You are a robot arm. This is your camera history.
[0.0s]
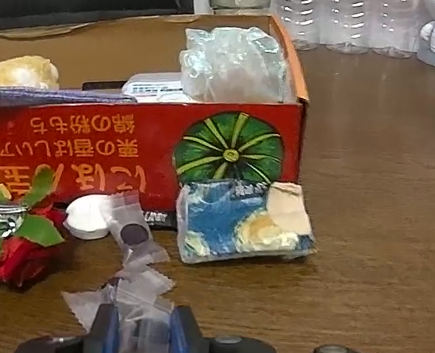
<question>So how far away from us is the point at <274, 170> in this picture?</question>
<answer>About 10.2 in.</answer>
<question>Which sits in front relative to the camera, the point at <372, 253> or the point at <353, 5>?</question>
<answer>The point at <372, 253>.</answer>
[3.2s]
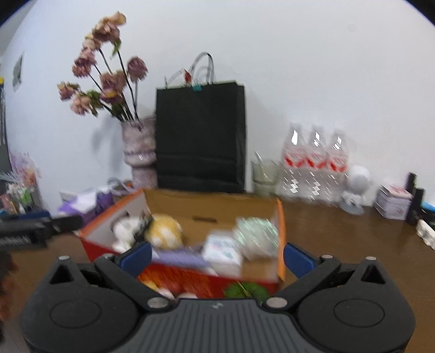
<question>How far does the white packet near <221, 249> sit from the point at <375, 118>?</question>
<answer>About 22.1 in.</answer>
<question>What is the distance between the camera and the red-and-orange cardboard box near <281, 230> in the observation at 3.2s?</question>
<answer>About 12.1 in.</answer>
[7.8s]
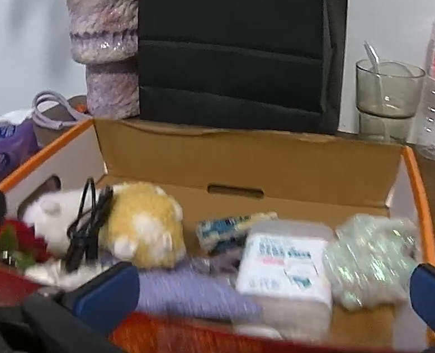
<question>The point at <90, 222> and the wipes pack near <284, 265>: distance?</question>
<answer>About 5.4 in.</answer>
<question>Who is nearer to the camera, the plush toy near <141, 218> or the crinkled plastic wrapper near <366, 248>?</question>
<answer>The crinkled plastic wrapper.</answer>
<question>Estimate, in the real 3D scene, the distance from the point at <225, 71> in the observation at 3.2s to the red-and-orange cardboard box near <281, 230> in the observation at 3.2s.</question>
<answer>About 19.1 in.</answer>
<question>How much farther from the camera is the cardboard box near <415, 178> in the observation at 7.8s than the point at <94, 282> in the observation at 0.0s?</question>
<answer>2.7 in.</answer>
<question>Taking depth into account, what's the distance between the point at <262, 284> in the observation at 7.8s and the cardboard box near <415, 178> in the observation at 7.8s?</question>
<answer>About 5.8 in.</answer>
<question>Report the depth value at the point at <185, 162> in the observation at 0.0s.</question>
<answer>About 10.2 in.</answer>
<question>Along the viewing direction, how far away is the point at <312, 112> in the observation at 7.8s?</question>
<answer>About 17.9 in.</answer>
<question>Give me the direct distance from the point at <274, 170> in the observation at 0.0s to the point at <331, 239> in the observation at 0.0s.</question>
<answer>About 1.9 in.</answer>
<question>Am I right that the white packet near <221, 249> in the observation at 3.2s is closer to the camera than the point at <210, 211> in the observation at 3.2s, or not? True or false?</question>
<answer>True.</answer>
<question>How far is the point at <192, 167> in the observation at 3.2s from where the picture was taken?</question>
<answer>About 22.0 in.</answer>
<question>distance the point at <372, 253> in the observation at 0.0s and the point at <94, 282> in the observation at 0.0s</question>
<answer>About 5.8 in.</answer>
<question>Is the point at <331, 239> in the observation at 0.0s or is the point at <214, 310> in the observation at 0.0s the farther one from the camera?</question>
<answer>The point at <331, 239> in the observation at 0.0s.</answer>
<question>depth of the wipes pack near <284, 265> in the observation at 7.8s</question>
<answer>About 10.5 in.</answer>
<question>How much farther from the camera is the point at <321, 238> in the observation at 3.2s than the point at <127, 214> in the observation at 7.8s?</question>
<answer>4.7 in.</answer>
